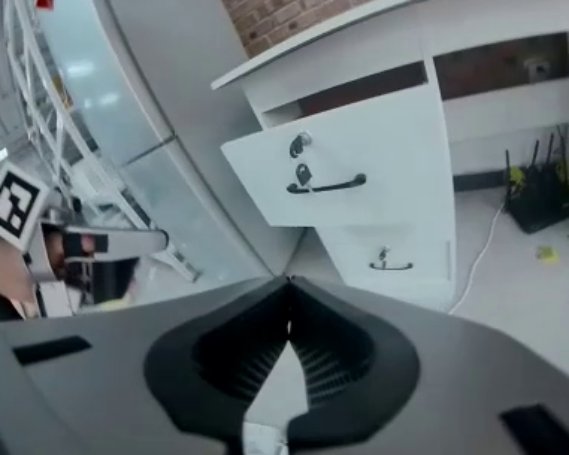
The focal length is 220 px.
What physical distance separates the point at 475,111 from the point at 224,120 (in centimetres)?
83.1

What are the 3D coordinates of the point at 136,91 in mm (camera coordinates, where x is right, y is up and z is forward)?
(-380, 317, 441)

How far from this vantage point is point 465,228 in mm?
682

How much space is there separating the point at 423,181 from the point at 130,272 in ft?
1.115

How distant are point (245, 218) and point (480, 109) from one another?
0.854 metres

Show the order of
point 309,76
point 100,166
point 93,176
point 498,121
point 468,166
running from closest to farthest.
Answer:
point 309,76, point 498,121, point 468,166, point 100,166, point 93,176

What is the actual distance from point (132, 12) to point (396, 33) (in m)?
0.675

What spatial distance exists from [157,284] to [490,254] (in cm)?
169.6

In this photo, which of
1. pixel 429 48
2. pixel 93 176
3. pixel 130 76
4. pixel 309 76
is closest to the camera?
pixel 429 48

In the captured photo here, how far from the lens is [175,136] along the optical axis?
55.3 centimetres

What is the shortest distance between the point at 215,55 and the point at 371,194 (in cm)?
74.7

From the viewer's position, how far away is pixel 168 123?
0.528m

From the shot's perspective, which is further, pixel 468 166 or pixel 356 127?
pixel 468 166

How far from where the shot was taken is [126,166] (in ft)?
2.393

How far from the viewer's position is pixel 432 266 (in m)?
0.514

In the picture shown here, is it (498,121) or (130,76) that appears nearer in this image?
(130,76)

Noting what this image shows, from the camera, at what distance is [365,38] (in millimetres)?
227

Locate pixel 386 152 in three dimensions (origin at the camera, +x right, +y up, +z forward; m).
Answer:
(0.112, 0.078, 0.222)

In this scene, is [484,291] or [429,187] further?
[484,291]

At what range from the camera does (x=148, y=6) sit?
1.305 feet

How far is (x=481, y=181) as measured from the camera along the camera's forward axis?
2.346 feet

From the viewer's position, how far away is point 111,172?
903 millimetres

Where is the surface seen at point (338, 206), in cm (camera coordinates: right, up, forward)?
(7.7, 2.8, 31.8)
